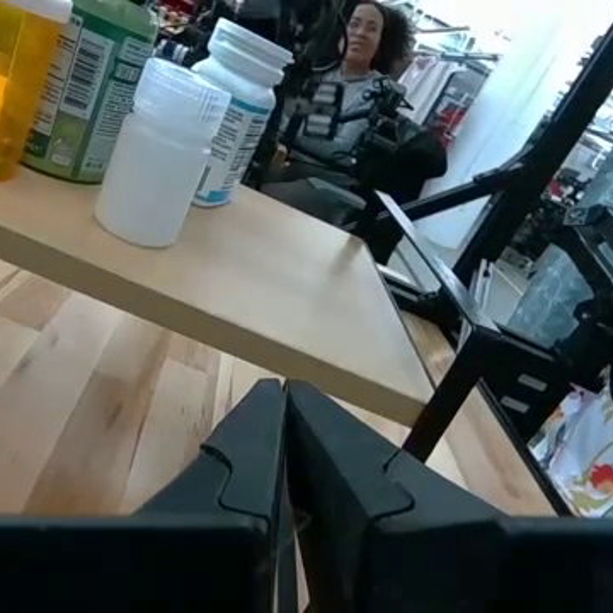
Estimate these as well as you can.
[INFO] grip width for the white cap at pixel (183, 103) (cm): 2.2
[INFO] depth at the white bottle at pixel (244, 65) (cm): 25.8
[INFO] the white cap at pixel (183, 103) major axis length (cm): 3.1
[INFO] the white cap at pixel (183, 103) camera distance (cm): 19.1
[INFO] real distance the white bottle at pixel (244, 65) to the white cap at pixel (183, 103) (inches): 3.3
